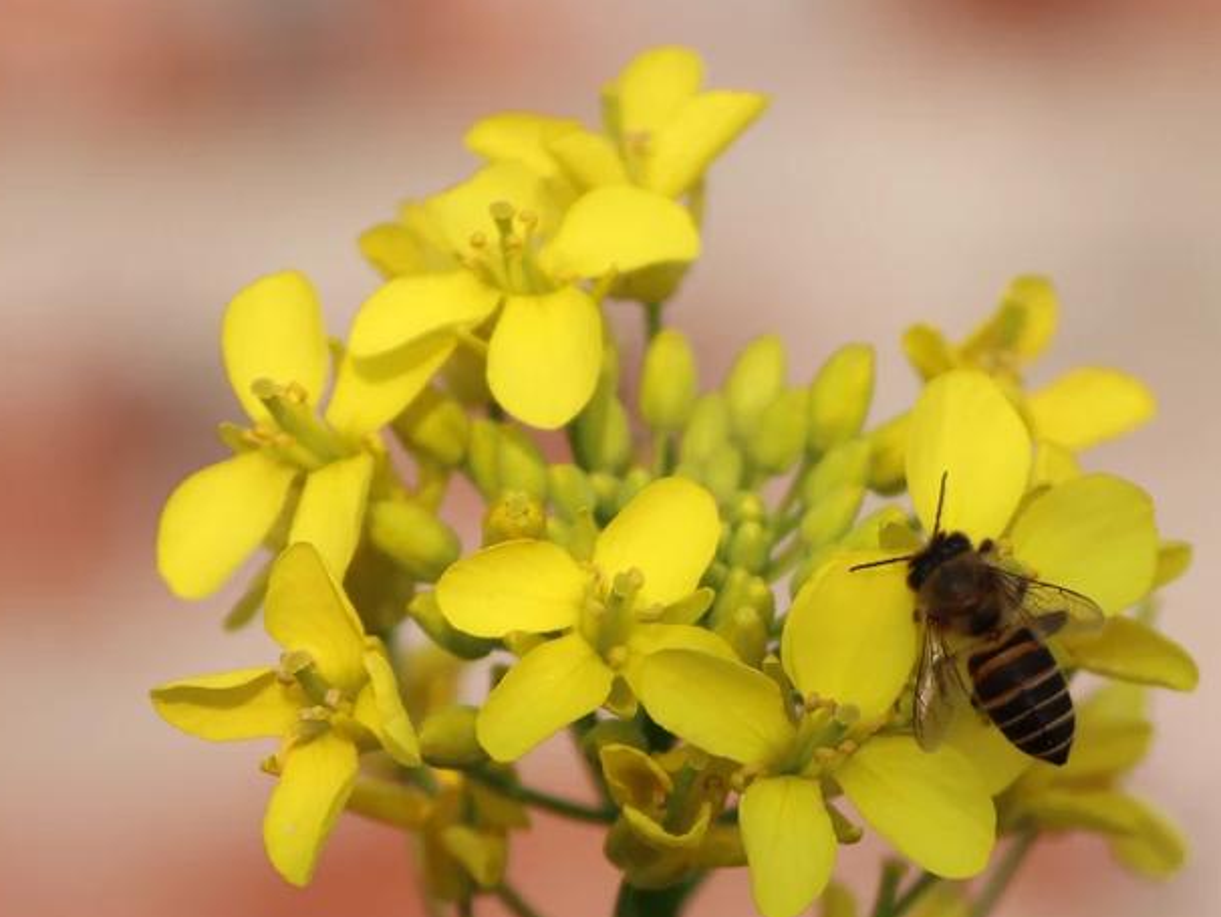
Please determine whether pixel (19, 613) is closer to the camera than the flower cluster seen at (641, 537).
Nope
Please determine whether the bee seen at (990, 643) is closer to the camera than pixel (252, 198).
Yep
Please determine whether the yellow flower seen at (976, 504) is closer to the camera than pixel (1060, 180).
Yep
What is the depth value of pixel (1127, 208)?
24.2 centimeters
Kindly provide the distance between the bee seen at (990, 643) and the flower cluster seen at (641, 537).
1.6 centimeters
